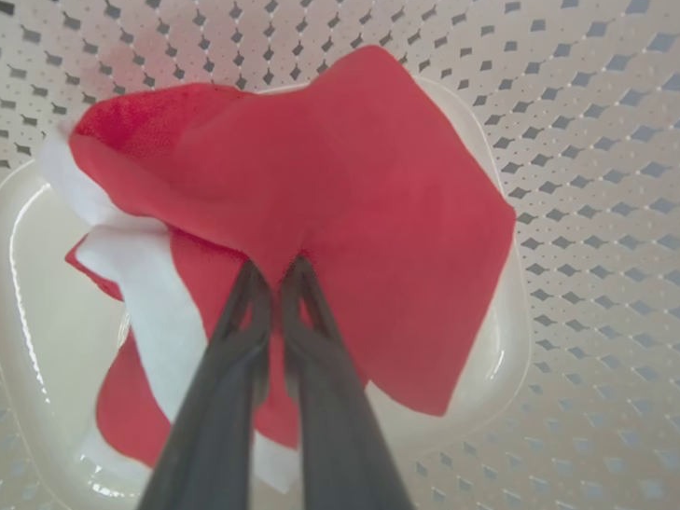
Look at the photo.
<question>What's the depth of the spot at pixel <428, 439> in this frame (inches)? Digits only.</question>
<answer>9.9</answer>
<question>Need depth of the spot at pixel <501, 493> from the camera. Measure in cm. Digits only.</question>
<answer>21.5</answer>
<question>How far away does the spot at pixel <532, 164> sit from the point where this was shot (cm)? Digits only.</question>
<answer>23.5</answer>
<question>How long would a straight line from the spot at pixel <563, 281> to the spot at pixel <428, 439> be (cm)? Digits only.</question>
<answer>10.6</answer>
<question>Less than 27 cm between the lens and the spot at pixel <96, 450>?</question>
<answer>Yep</answer>
